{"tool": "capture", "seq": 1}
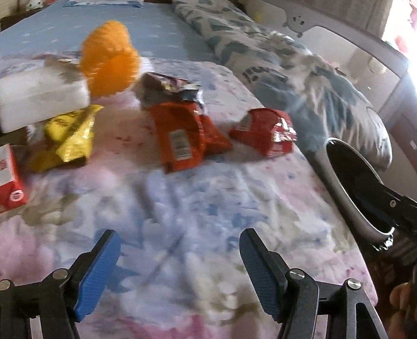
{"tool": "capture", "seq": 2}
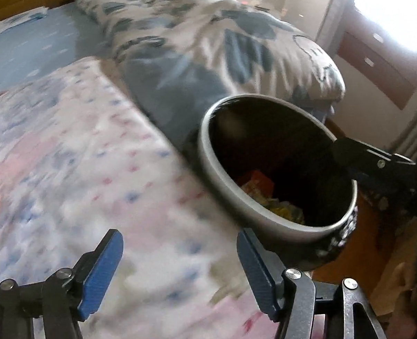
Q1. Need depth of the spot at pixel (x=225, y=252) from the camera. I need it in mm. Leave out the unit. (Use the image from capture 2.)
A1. 155

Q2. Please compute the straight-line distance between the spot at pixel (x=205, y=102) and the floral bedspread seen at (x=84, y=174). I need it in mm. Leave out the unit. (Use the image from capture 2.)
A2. 198

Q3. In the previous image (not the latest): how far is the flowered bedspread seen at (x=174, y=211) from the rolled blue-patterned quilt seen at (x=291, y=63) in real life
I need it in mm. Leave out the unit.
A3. 625

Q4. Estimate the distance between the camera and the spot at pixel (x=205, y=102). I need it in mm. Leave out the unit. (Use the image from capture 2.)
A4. 302

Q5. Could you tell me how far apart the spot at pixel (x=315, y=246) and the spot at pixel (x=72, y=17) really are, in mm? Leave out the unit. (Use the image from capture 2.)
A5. 1507

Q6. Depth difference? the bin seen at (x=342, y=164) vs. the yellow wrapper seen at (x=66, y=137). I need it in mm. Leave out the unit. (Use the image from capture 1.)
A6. 243

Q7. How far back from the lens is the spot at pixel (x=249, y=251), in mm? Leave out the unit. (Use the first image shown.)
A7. 102

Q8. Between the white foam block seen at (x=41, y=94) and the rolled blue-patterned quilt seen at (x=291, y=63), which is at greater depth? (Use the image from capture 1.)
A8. rolled blue-patterned quilt

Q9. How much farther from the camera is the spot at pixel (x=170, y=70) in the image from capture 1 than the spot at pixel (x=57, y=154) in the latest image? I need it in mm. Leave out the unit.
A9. 167

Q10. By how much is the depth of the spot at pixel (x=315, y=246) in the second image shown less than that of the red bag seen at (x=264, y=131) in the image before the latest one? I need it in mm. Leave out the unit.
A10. 62

